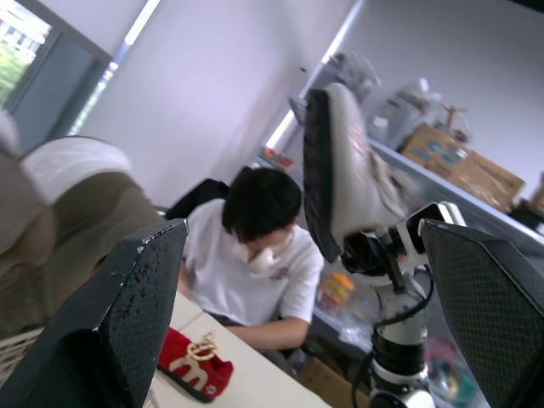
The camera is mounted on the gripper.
In the comparison between the surface at (x=28, y=365) and the person at (x=259, y=246), the closer to the camera is the surface at (x=28, y=365).
Between the surface at (x=101, y=280) and the surface at (x=93, y=161), the more distant from the lens is the surface at (x=93, y=161).
Relative to the camera, the surface at (x=484, y=354) sits at a depth of 7 centimetres.
The surface at (x=78, y=174) lies at a distance from the person at (x=259, y=246) of about 72 centimetres.
The depth of the surface at (x=506, y=395) is 6 centimetres.
The camera is separated from the surface at (x=379, y=320) by 39 centimetres.
